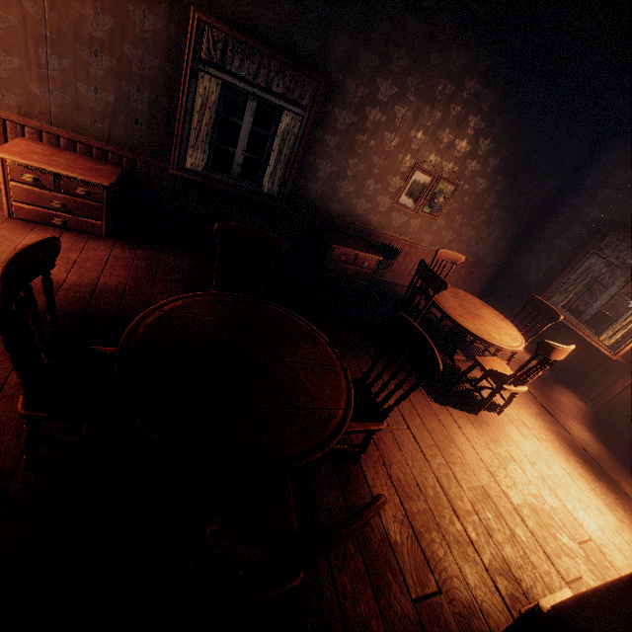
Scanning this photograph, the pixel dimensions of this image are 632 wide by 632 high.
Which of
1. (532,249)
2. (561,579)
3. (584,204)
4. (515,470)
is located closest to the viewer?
(561,579)

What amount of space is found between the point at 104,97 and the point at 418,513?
515 cm

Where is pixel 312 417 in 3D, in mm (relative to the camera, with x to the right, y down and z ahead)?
(-19, 569, 1777)

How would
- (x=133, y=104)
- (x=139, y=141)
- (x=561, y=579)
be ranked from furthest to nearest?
(x=139, y=141) > (x=133, y=104) > (x=561, y=579)

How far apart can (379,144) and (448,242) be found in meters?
2.47

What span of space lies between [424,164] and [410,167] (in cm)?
24

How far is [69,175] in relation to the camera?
3.27 metres

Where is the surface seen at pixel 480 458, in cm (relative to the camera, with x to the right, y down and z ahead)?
(168, 146, 324)

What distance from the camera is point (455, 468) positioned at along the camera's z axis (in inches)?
118

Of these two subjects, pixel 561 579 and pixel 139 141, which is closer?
pixel 561 579

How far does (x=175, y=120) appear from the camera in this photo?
3787 millimetres

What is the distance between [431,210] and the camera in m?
5.53

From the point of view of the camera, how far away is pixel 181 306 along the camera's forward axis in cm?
209

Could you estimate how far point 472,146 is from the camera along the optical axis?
5012mm

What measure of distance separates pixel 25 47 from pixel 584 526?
717cm

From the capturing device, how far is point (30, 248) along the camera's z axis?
1.38 m

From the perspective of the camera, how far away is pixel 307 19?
11.6ft

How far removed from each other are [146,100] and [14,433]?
3.59 m

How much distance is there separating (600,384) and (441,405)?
3.47m

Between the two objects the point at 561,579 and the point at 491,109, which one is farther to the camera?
the point at 491,109

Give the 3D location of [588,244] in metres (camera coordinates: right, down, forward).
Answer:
(4.83, -1.27, 5.61)

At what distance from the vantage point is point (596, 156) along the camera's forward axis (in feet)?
18.6

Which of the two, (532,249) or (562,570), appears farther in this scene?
(532,249)
